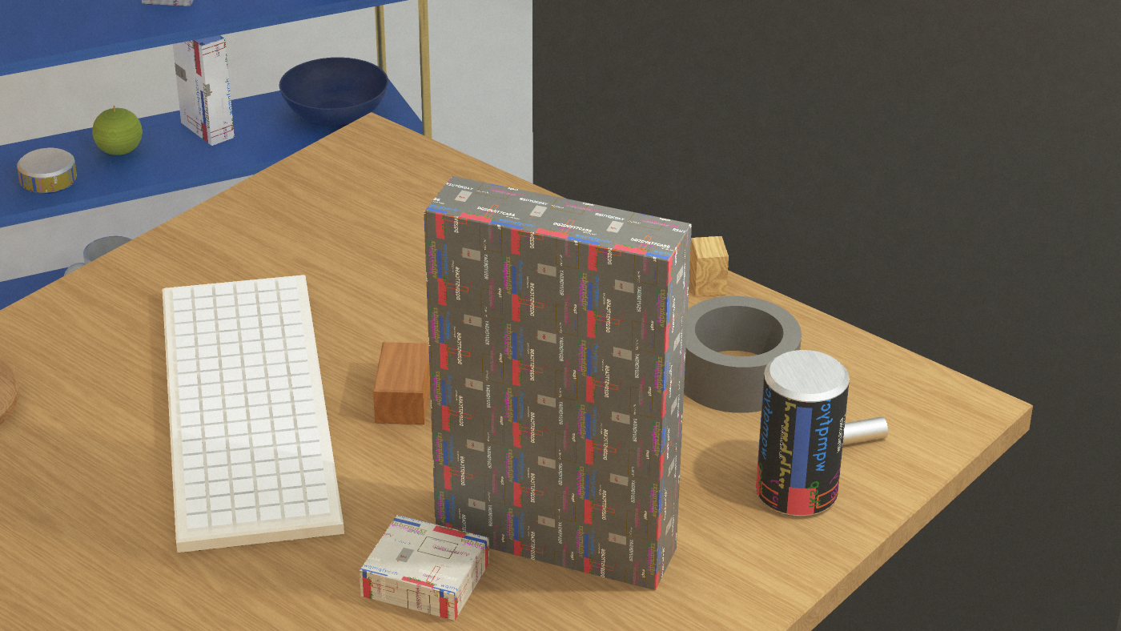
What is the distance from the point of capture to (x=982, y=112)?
2085 millimetres

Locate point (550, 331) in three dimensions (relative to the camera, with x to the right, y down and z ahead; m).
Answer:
(-0.007, 0.011, 1.546)

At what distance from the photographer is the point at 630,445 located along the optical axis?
157.7 centimetres

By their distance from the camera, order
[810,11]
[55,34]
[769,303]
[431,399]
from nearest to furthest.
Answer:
[431,399], [769,303], [810,11], [55,34]

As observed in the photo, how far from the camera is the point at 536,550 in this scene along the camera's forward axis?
1669 millimetres

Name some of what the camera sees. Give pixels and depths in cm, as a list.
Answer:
- box [424, 567]: 162.7 cm
- keyboard [247, 415]: 180.2 cm

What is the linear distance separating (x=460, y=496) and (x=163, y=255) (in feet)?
1.67

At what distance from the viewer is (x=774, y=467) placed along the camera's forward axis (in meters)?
1.70

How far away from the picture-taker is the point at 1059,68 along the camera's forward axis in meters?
2.00

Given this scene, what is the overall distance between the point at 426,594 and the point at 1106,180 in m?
0.81

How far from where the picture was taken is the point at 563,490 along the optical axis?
5.331 feet

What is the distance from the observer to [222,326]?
1.91 m

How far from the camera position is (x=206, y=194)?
3734mm

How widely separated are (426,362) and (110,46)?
1.44 meters

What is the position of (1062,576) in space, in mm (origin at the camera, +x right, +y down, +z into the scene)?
(531, 277, 2283)

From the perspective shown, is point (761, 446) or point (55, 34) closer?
point (761, 446)

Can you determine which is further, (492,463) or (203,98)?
(203,98)

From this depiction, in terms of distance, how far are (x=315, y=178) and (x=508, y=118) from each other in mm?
1832
